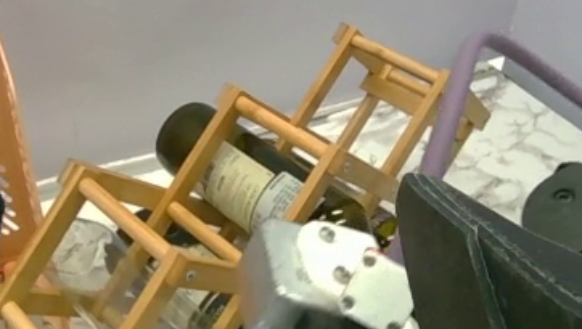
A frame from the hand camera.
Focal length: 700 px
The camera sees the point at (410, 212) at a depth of 14.3 centimeters.
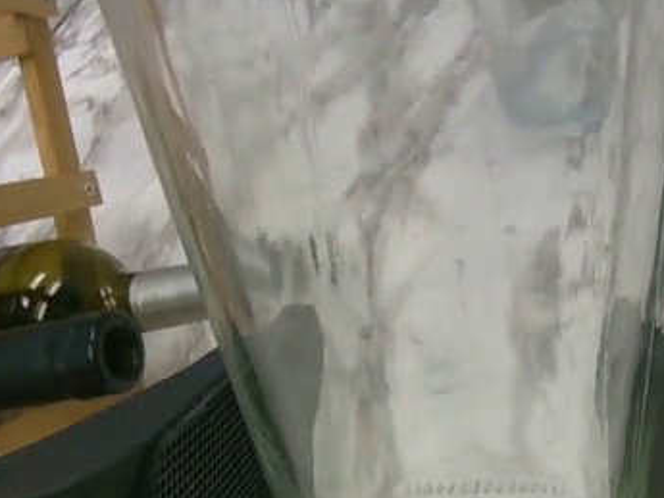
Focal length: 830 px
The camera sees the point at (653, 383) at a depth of 11.1 centimeters.
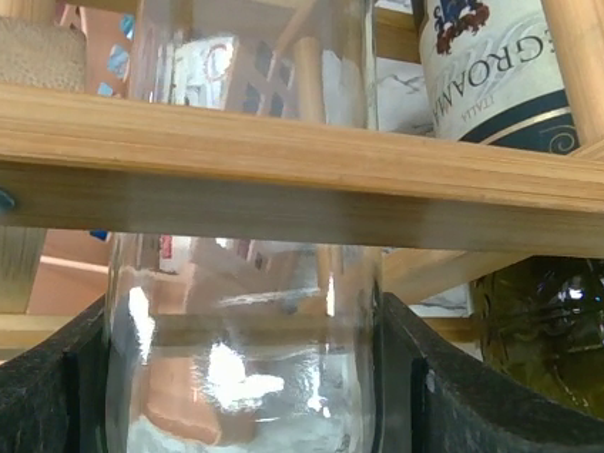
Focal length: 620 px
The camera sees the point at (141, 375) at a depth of 10.5 centimeters.
